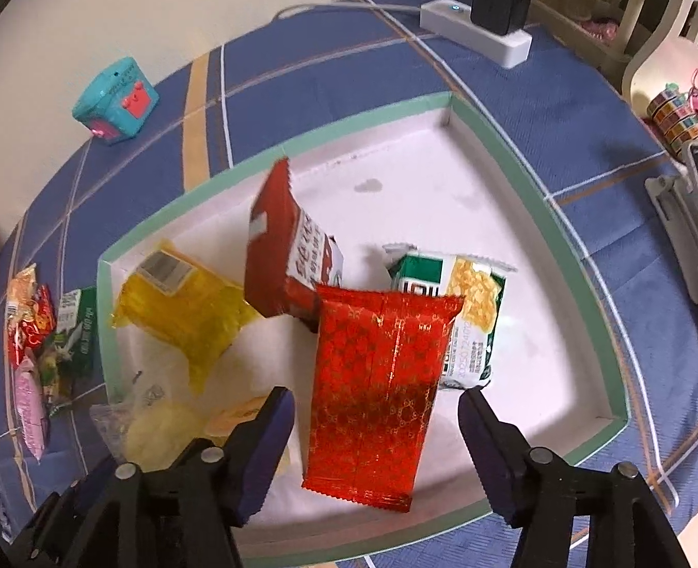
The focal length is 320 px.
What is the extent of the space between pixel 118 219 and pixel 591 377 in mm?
388

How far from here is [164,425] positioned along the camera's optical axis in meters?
0.132

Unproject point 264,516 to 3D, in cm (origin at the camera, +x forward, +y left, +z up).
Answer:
(14.8, 5.4, -13.6)

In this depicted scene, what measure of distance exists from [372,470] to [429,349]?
0.228 ft

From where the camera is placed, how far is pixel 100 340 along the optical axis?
0.170 meters

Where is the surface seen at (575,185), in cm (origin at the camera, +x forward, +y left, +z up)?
(17.6, -15.9, 7.4)

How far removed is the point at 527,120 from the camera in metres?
0.198

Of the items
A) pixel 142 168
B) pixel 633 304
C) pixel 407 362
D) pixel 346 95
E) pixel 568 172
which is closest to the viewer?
pixel 407 362

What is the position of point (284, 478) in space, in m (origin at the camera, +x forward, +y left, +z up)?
(0.153, 0.039, -0.109)

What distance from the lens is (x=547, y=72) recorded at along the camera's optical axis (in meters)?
0.215

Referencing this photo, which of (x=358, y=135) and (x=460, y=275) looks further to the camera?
(x=358, y=135)

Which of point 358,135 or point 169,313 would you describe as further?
point 358,135

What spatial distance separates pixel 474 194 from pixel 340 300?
119 millimetres

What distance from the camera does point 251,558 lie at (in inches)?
4.91

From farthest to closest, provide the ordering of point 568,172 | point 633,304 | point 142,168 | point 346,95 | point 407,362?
1. point 142,168
2. point 346,95
3. point 568,172
4. point 633,304
5. point 407,362

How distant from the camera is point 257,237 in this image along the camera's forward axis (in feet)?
0.384

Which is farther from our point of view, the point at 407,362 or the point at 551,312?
the point at 551,312

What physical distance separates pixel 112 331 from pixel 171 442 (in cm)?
10.9

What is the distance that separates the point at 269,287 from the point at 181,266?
0.089 m

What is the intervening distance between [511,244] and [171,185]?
0.265 meters

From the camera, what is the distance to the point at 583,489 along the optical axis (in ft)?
0.171

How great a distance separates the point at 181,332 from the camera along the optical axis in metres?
0.147

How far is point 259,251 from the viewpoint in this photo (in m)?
0.115
